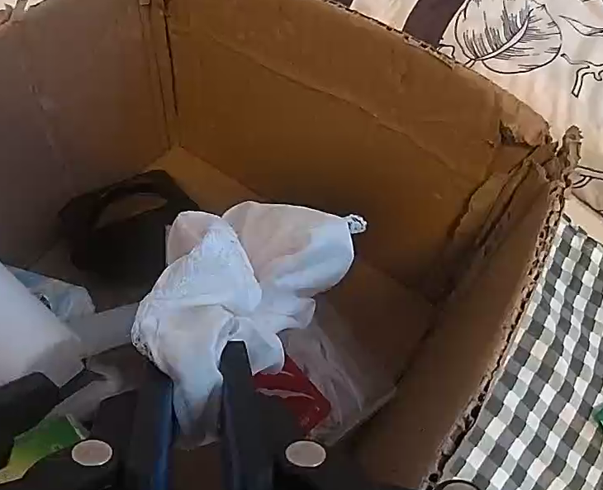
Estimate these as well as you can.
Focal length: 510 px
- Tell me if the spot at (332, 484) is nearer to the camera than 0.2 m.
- yep
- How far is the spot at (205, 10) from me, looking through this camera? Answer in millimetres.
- 228 mm
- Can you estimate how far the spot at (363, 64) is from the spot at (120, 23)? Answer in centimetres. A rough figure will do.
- 12 cm
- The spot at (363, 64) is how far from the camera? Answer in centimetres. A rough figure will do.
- 20 cm
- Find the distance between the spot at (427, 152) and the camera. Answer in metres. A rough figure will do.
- 0.21 m
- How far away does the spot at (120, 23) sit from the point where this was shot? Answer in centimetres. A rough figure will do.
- 23 cm
